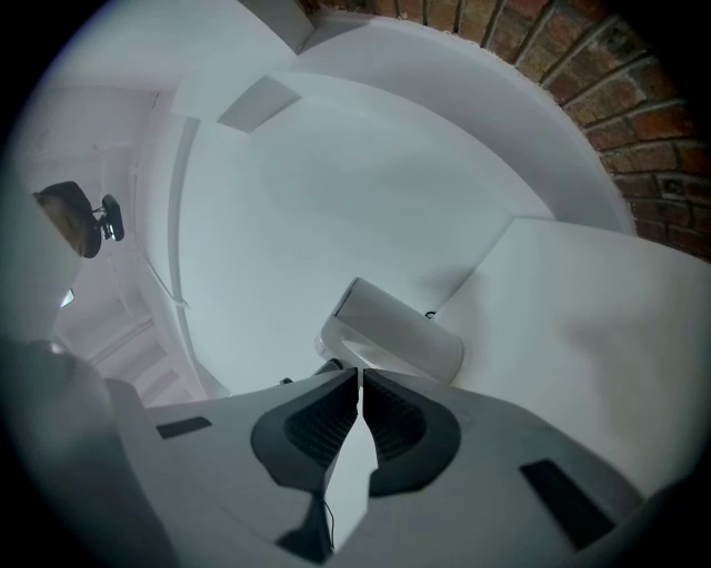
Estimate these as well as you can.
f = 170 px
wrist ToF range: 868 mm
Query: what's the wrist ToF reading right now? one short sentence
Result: The wrist ToF sensor reads 868 mm.
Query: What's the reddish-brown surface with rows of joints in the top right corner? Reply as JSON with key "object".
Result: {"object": "brick wall"}
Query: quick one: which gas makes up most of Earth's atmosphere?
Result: Nitrogen
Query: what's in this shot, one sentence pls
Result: A fisheye view over a gripper with dark ridged fingers, facing smooth white surfaces and a boxy white object, with reddish-brown masonry at the upper right.
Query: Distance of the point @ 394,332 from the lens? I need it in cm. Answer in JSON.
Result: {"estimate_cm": 25.4}
